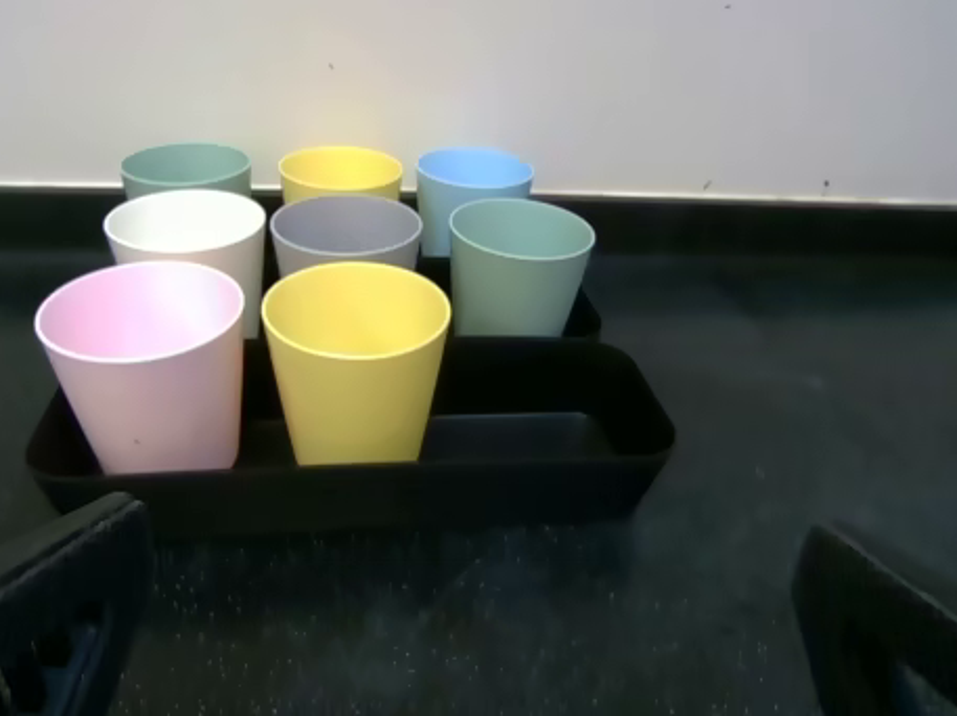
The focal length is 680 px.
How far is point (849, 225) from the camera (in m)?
0.57
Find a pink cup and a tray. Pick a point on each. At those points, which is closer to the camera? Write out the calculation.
Pink cup: pixel (143, 365), depth ≈ 24.7 cm
Tray: pixel (411, 486), depth ≈ 28.8 cm
Compare the depths: 24.7 < 28.8
Closer to the camera: pink cup
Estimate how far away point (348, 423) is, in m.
0.28
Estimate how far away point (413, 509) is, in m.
0.29
